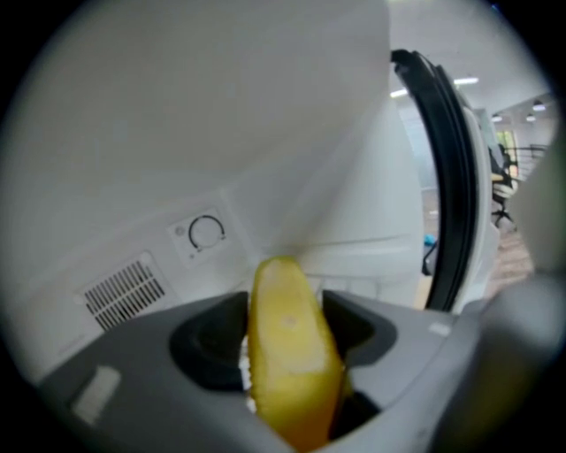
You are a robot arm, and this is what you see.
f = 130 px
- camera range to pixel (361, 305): 5.9 centimeters
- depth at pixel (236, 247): 16.0 centimeters
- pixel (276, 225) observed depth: 16.2 centimeters
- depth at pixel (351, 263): 13.0 centimeters
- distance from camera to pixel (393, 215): 9.3 centimeters
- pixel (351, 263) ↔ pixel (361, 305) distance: 7.8 centimeters
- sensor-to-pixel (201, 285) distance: 12.1 centimeters
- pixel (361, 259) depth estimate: 12.3 centimeters
